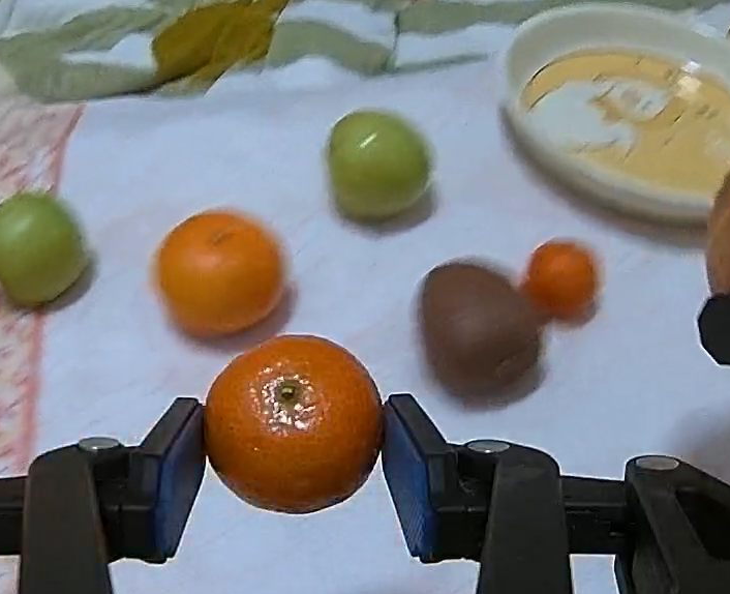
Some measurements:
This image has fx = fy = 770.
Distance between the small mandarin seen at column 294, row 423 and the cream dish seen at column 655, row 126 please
Just about 38.3 cm.
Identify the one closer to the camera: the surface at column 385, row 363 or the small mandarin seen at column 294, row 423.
The small mandarin seen at column 294, row 423 is nearer.
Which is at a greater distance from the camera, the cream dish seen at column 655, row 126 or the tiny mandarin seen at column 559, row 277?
The cream dish is the farther one.
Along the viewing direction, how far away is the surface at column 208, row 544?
Maybe 28.5 cm.
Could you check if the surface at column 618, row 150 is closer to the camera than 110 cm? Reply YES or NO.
YES
